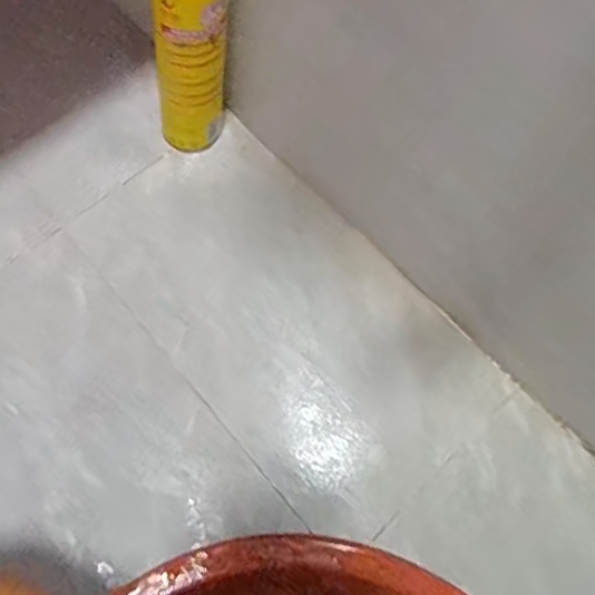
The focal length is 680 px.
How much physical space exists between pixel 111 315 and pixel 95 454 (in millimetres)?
124

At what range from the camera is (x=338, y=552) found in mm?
477

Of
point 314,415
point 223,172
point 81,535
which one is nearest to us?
point 81,535

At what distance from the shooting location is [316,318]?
25.61 inches

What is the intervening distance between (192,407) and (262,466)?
0.255ft

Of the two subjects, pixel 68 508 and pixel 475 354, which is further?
pixel 475 354

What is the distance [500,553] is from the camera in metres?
0.63

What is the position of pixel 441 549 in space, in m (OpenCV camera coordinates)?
(0.113, 0.200, 0.614)

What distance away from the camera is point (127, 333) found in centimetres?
63.6

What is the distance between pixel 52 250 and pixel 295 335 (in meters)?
0.25

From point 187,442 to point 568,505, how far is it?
12.83 inches

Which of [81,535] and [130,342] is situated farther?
[130,342]

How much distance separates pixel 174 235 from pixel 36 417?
212mm

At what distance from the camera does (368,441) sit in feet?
2.02

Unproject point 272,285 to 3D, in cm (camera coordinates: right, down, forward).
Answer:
(-2.5, -1.3, 65.9)

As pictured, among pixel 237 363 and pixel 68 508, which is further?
pixel 237 363

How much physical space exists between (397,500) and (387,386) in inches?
3.61

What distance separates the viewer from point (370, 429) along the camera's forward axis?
620mm

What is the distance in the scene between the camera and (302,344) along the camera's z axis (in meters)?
0.64

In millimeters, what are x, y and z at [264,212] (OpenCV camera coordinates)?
(-34, -87, 685)

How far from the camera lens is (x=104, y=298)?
644mm

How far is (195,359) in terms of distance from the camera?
2.076 feet

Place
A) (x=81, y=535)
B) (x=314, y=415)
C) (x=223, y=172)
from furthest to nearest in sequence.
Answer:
1. (x=223, y=172)
2. (x=314, y=415)
3. (x=81, y=535)
